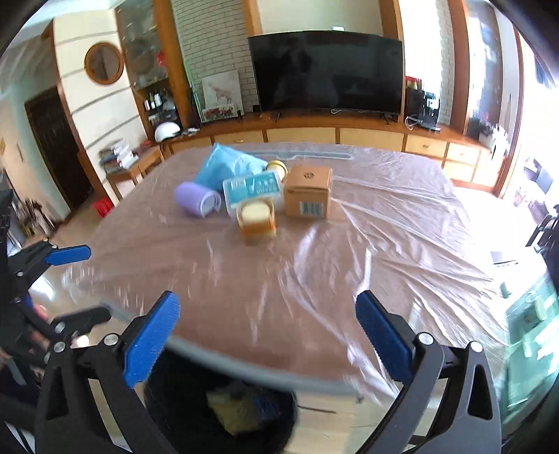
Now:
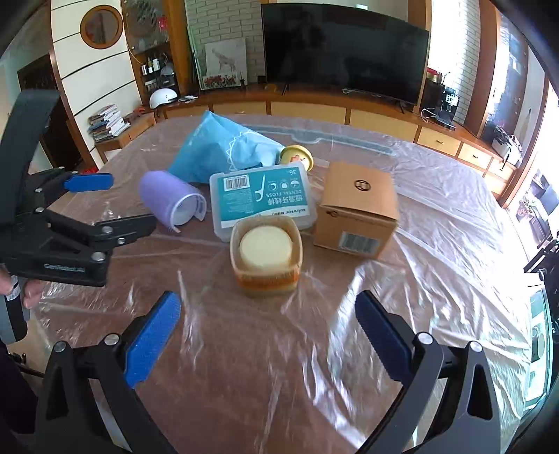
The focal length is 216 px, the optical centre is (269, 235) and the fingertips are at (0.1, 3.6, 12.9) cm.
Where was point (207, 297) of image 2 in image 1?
[224, 247]
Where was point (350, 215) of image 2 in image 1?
[301, 191]
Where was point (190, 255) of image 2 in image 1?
[212, 228]
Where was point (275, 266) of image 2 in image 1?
[260, 218]
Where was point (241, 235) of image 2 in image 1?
[242, 207]
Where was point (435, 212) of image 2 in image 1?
[378, 190]
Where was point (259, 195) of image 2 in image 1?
[251, 189]
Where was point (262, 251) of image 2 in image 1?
[253, 212]
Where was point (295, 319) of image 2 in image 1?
[275, 252]
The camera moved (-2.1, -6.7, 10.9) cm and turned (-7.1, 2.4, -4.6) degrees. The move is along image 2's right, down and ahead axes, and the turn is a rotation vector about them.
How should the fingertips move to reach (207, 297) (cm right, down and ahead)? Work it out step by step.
In image 1: (224, 247)
Lens distortion: small
With the camera's turn undone = (224, 247) rotated by (7.1, -2.4, 4.6) degrees = (215, 216)
Disparity in y = 216 − 297 = -81 px
Pixels from centre = 216 − 235 = -19 px
Depth = (focal length × move down − pixels from centre × move ahead) / disparity = (216 × (-6.7) − (-19) × 10.9) / (-81) = (-1447.2 − (-207.1)) / (-81) = -1240.1 / (-81) = 15.3 cm
Right of the camera ≈ -4.6 cm
Down from the camera ≈ 4.7 cm
From the fingertips = (right, down, depth) − fingertips = (-4.6, 4.7, 15.3) − (0.1, 3.6, 12.9) = (-4.7, 1.1, 2.4) cm
Would the fingertips close on that exact spot? no
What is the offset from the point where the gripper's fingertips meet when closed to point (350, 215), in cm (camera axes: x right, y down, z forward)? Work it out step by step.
In image 1: (301, 191)
Lens distortion: small
With the camera's turn undone = (301, 191) rotated by (7.1, -2.4, 4.6) degrees = (297, 165)
Disparity in x = 297 − 350 = -53 px
Pixels from centre = 297 − 269 = 28 px
Depth = (focal length × move right − pixels from centre × move ahead) / disparity = (216 × (-2.1) − 28 × 10.9) / (-53) = (-453.6 − 305.2) / (-53) = -758.8 / (-53) = 14.3 cm
Right of the camera ≈ 5.7 cm
Down from the camera ≈ -1.4 cm
From the fingertips = (right, down, depth) − fingertips = (5.7, -1.4, 14.3) − (0.1, 3.6, 12.9) = (5.6, -5.0, 1.4) cm
Would the fingertips close on that exact spot? no
